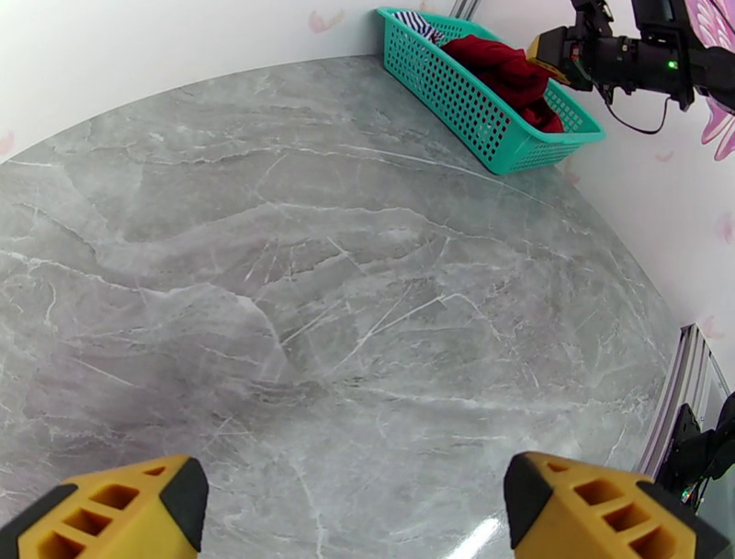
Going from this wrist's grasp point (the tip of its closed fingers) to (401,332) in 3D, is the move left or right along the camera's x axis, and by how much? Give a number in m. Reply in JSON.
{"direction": "right", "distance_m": 0.034}

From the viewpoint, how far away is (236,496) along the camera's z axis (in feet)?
0.709

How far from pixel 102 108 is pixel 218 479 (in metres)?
0.437

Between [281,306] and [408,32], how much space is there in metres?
0.423

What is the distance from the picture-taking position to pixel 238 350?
0.884ft

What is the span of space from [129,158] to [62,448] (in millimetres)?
289

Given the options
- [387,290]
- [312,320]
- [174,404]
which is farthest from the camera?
[387,290]

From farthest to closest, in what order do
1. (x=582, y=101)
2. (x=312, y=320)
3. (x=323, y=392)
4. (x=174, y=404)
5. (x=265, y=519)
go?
(x=582, y=101)
(x=312, y=320)
(x=323, y=392)
(x=174, y=404)
(x=265, y=519)

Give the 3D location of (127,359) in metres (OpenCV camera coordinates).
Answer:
(-0.168, 0.052, 0.240)

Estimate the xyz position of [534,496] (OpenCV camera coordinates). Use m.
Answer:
(0.042, 0.049, 0.073)

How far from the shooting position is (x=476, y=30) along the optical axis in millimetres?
590

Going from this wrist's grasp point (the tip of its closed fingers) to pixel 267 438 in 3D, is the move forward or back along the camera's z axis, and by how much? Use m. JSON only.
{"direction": "forward", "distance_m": 0.153}

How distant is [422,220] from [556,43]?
0.840 ft

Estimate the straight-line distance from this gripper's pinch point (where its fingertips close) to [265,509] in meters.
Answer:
0.171

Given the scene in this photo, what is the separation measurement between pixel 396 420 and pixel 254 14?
0.497 meters

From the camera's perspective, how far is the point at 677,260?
0.480 m

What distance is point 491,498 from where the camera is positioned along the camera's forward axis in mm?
256

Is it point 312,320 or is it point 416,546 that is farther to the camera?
point 312,320

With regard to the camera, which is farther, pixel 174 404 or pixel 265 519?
pixel 174 404

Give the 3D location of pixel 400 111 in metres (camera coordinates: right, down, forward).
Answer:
(0.059, -0.246, 0.495)

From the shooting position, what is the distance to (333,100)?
0.467 meters

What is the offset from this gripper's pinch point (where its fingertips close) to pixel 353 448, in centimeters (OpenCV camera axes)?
(-0.5, 6.3, 16.5)

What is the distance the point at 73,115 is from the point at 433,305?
18.48 inches

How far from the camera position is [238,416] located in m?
0.245

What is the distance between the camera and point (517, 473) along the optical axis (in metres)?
0.084

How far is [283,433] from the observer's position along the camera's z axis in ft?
0.813

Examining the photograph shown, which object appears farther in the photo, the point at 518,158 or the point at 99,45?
the point at 518,158
